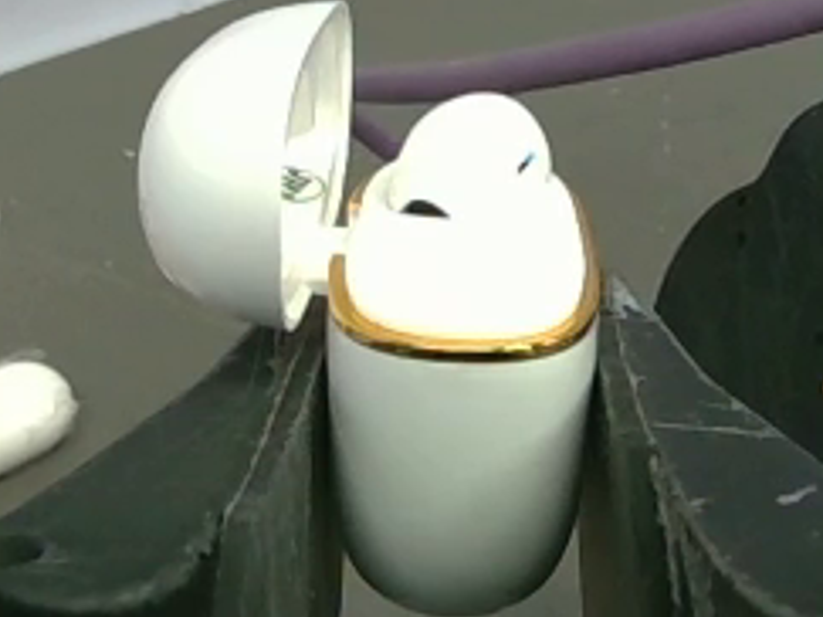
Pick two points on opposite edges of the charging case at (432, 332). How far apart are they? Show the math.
Real size ≈ 5.6 cm
Edge pixels: (231, 24), (567, 538)
Size in pixels = √((567 − 231)² + (538 − 24)²) = 614 px
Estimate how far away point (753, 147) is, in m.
0.66
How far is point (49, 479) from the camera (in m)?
0.47
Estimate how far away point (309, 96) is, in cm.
13.1
